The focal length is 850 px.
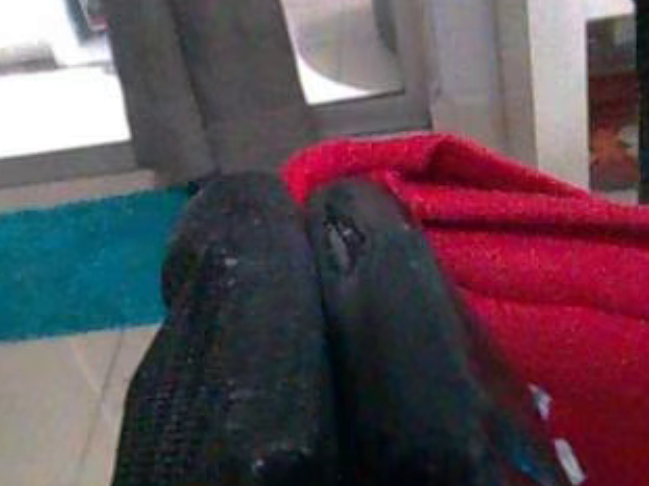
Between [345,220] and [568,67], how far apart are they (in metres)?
0.929

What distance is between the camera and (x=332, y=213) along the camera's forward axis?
83mm

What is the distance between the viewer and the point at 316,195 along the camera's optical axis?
88mm

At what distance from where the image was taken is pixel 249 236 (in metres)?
0.075

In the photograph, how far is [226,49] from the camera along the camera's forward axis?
1.182 meters

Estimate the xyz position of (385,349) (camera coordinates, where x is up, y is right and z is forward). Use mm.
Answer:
(-8, 4, 66)

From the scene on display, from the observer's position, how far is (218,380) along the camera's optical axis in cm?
6.2

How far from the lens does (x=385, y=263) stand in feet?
0.240

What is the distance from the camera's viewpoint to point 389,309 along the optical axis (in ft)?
0.225

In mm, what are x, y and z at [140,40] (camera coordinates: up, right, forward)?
(284, -257, 1160)

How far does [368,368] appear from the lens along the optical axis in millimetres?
65

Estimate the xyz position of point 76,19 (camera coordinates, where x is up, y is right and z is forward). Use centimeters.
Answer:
(38.4, -42.8, 140.8)

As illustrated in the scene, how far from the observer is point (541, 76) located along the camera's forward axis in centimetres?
95.5
